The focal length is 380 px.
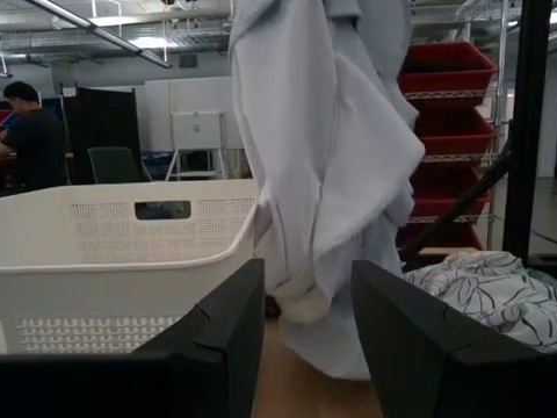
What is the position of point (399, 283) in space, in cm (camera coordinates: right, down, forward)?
(2.8, 1.7, 8.8)

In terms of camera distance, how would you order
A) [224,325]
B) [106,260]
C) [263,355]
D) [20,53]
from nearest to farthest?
[224,325]
[263,355]
[106,260]
[20,53]

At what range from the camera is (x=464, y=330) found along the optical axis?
6.6 centimetres

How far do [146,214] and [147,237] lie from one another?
3.3 centimetres

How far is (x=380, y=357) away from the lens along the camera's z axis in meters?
0.086

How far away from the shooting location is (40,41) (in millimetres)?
4874

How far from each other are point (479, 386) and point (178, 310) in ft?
0.480

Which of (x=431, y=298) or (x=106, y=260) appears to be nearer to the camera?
(x=431, y=298)

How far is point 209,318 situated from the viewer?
70mm

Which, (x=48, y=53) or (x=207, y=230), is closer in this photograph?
(x=207, y=230)

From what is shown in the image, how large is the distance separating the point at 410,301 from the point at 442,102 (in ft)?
7.898

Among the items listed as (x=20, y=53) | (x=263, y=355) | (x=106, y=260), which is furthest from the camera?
(x=20, y=53)

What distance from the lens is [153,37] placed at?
15.945ft

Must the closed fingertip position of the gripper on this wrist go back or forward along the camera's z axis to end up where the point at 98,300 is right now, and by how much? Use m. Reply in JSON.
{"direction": "forward", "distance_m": 0.067}

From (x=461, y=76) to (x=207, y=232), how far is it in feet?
6.638

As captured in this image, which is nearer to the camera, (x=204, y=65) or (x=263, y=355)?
(x=263, y=355)

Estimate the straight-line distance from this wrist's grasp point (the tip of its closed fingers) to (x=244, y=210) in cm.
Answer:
39.1

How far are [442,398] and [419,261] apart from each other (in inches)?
28.73

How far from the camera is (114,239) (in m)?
0.522

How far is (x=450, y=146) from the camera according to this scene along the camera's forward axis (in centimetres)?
208.6

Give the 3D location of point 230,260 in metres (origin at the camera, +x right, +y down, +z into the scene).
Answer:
(-0.022, 0.024, 0.175)

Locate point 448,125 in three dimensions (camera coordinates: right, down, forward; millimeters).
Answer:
(1014, -496, 2238)

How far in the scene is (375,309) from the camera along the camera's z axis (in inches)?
3.46

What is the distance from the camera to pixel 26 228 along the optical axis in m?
0.434

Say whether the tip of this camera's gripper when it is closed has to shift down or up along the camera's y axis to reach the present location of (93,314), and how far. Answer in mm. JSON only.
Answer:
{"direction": "down", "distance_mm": 30}

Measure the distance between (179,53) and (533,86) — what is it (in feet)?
16.304

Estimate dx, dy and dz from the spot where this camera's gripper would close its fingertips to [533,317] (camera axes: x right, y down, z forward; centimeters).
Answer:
(18.6, 6.4, 17.6)
